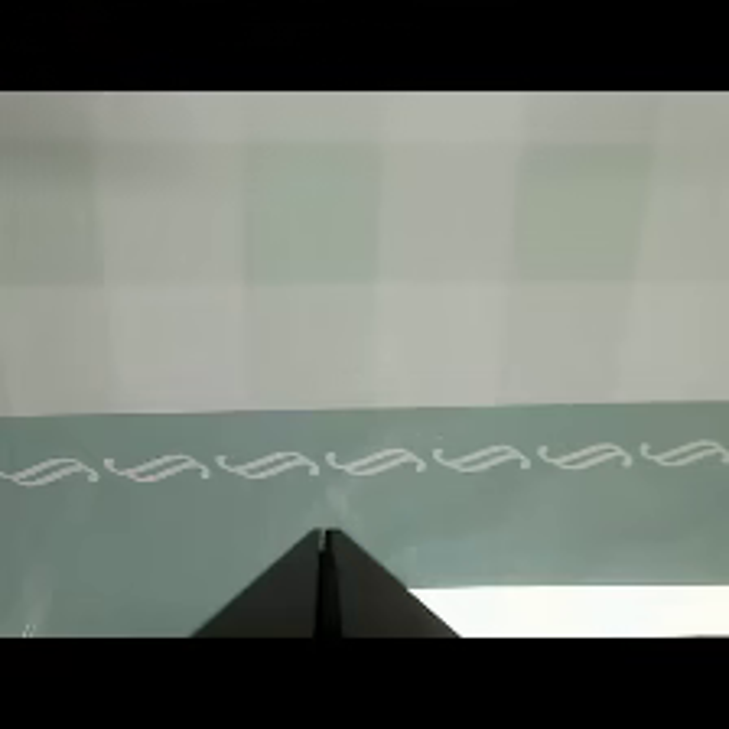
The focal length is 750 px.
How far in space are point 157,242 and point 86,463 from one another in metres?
0.081

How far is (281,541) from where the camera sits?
0.914 ft

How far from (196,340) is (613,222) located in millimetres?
143

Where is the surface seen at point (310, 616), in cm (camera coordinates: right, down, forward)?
(-0.1, 4.5, 15.9)

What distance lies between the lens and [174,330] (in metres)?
0.245

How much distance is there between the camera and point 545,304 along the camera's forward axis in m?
0.255

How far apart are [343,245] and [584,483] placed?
13.0 cm

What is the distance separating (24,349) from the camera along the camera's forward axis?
242mm

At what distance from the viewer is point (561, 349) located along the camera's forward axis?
0.262m

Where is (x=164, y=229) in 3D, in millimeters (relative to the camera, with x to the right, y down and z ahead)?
(-48, -55, 234)

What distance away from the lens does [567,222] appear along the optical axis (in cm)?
24.6

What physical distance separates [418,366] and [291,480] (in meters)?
0.061

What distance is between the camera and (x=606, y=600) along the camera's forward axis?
302mm

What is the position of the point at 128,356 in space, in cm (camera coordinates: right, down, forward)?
(-6.2, -1.6, 24.7)

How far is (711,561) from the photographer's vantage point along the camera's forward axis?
0.301m

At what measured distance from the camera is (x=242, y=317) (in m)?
0.246

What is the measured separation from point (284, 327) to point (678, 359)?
142mm

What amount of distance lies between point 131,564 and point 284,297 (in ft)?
0.376
